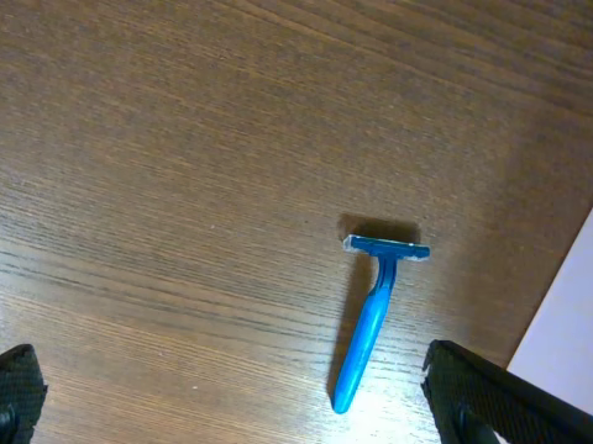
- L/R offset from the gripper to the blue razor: 78 mm to the right
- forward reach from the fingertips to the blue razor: 107 mm
